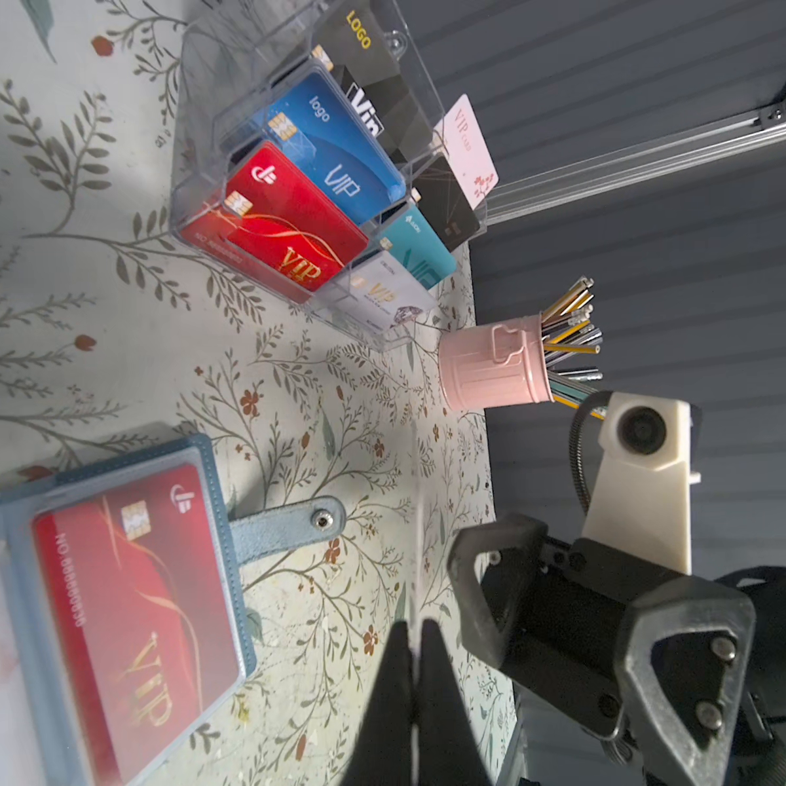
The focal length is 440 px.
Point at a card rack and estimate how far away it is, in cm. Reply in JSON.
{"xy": [230, 31], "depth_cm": 24.3}
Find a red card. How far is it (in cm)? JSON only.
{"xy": [130, 558], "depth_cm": 14.9}
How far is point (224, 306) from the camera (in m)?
0.219
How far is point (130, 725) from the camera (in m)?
0.143
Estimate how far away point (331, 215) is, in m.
0.225
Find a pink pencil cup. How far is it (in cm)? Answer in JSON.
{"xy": [492, 367], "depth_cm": 47.0}
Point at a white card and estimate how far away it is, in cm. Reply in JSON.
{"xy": [457, 129], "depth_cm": 27.8}
